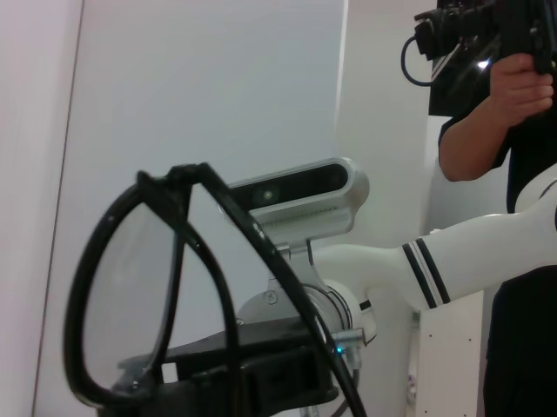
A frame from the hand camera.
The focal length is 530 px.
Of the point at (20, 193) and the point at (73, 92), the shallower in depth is the point at (20, 193).
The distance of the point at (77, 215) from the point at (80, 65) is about 0.22 m.
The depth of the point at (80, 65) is 0.77 m.
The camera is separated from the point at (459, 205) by 2.13 m.
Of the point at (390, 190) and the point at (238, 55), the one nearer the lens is the point at (238, 55).
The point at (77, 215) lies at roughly 0.76 m from the camera.
